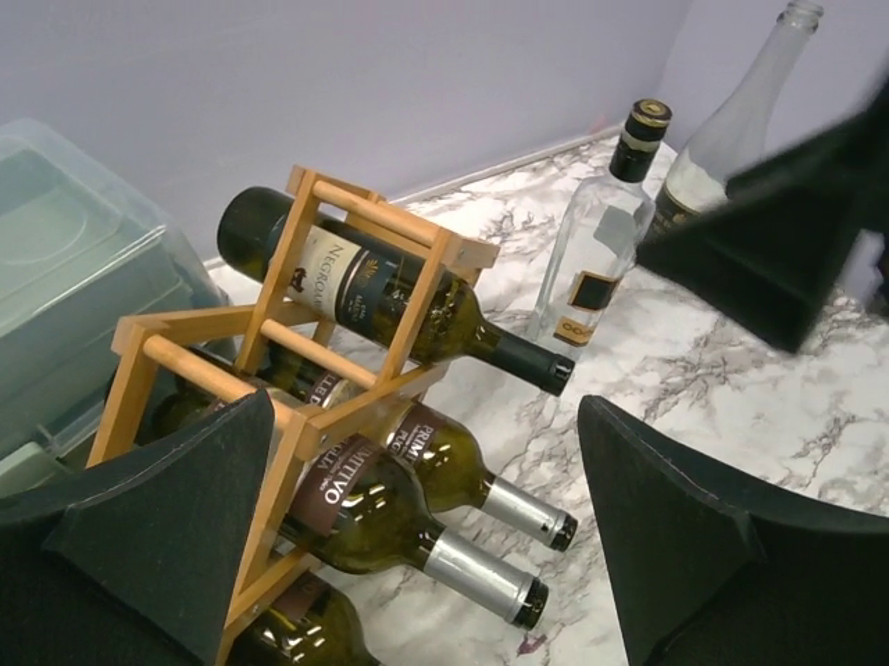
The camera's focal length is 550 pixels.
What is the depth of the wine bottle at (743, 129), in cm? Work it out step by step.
Physical size ≈ 5.8 cm
Edges: (717, 110), (764, 145)
Apparent size = √((764 - 717)² + (145 - 110)²) = 59 px
Depth = focal length × physical size / apparent size = 550 × 5.8 / 59 = 54.1 cm
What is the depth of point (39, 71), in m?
0.417
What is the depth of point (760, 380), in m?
0.595
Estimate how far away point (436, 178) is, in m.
0.743
